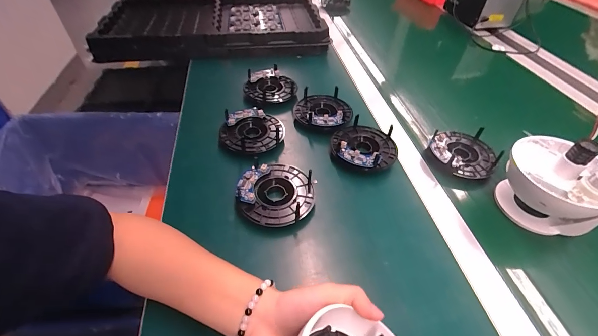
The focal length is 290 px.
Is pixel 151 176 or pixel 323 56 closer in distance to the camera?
pixel 323 56

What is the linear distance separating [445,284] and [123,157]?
34.25 inches

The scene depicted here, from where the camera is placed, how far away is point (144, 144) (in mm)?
819

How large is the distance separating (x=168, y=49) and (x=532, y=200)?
70.2 centimetres

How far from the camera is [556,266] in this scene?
611 mm

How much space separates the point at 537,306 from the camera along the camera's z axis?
1.021 ft

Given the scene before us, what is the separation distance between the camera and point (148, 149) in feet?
2.718

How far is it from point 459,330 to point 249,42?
25.34 inches

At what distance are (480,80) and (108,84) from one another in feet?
4.966

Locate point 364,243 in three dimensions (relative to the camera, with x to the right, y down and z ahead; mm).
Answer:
(80, 92, 355)

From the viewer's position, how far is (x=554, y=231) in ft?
1.227

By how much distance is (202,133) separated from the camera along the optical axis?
485mm

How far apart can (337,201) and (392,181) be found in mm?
87

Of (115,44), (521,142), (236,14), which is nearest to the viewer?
(521,142)

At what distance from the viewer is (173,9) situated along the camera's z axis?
832mm

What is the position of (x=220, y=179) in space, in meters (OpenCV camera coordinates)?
(-0.112, 0.016, 0.413)

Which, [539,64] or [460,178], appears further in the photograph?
[539,64]

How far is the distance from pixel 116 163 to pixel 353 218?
776 millimetres

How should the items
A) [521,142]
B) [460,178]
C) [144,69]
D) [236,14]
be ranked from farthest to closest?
[144,69], [236,14], [460,178], [521,142]

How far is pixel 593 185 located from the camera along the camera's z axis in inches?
12.67

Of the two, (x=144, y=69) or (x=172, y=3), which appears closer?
(x=172, y=3)

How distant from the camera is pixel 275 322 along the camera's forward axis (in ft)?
0.757

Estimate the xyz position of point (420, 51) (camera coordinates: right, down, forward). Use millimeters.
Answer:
(512, -494, 1227)
